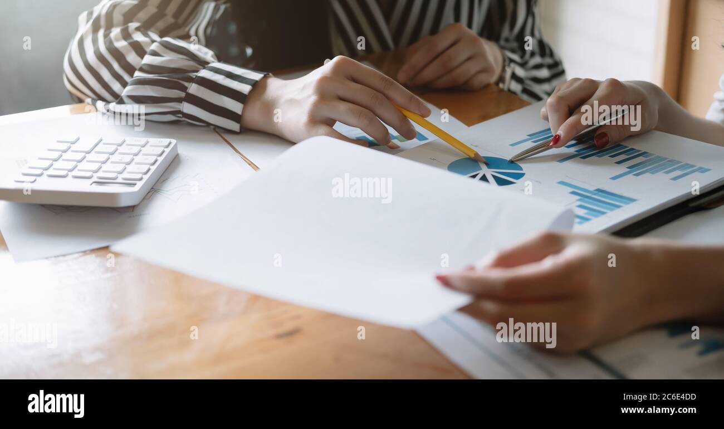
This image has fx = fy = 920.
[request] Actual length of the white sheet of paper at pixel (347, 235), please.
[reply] 12.6 in
